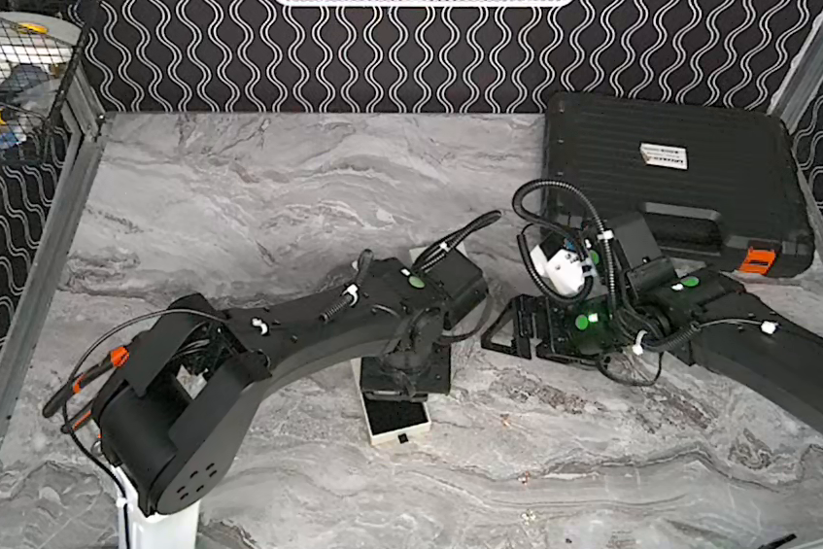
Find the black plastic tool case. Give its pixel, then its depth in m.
(733, 185), 1.051 m
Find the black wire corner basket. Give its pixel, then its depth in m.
(23, 88), 0.863 m
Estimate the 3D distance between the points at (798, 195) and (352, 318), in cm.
76.2
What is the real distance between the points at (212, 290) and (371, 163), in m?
0.322
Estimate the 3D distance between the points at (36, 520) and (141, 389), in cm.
46.9
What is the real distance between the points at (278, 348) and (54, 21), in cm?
62.1
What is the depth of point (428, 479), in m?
0.863
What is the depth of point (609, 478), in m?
0.864
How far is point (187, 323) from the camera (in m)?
0.506
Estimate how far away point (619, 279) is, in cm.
69.4
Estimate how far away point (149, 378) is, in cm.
50.4
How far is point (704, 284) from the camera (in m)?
0.645
